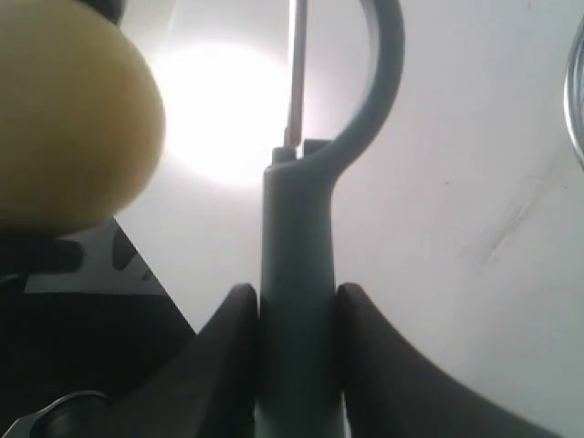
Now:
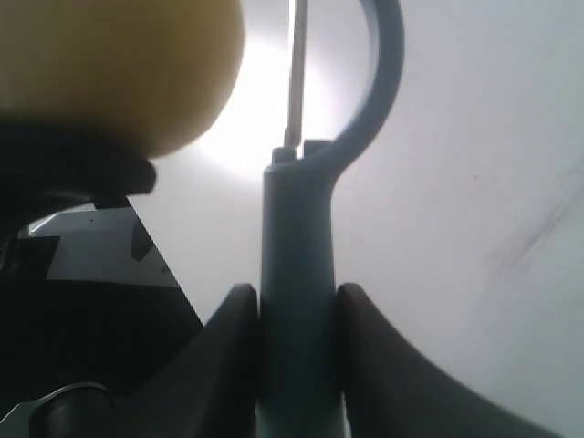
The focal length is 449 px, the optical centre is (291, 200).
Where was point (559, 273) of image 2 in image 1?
[524, 266]
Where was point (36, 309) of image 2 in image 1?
[17, 323]
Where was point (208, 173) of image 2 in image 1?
[191, 182]
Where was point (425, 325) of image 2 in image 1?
[408, 319]
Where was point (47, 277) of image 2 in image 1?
[26, 290]
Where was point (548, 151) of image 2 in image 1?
[511, 158]
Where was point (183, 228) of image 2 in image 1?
[168, 236]
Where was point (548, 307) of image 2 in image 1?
[516, 298]
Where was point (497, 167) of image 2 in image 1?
[467, 172]
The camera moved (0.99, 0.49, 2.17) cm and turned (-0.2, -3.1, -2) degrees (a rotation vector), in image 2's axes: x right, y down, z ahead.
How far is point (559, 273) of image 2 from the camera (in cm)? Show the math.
In image 1: (524, 266)
Lens distortion: small
With the camera's turn undone = (524, 266) rotated by (0.2, 3.1, 2) degrees = (553, 275)
Disparity in x = 553 - 559 = -6 px, too small to triangulate
Estimated depth ≈ 24.4 cm
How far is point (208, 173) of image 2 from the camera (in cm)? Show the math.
In image 1: (191, 182)
Lens distortion: small
With the camera's turn undone = (191, 182) rotated by (0.2, 3.1, 2) degrees = (217, 178)
Disparity in x = 217 - 208 = 9 px, too small to triangulate
Estimated depth ≈ 63.6 cm
